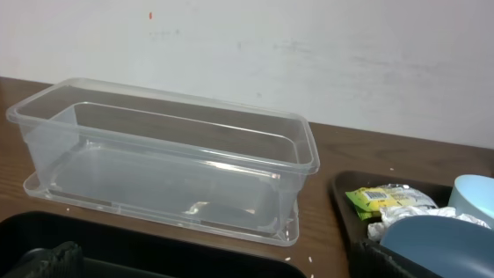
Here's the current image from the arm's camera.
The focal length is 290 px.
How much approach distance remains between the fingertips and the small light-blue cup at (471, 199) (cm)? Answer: ~21.4 centimetres
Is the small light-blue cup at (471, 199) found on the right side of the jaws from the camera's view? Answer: yes
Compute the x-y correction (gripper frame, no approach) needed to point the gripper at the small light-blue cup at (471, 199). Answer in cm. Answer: right: 31.1 centimetres; down: 12.7 centimetres
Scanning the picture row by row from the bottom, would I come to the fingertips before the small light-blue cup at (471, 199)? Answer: yes
